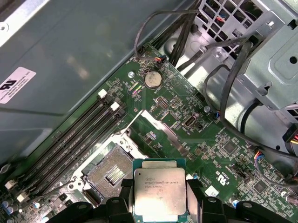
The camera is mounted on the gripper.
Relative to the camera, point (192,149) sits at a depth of 22.0 centimeters.
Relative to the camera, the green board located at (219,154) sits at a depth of 21.9 centimeters.
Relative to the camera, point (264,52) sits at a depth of 14.1 centimeters.
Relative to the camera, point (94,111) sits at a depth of 22.3 centimeters.
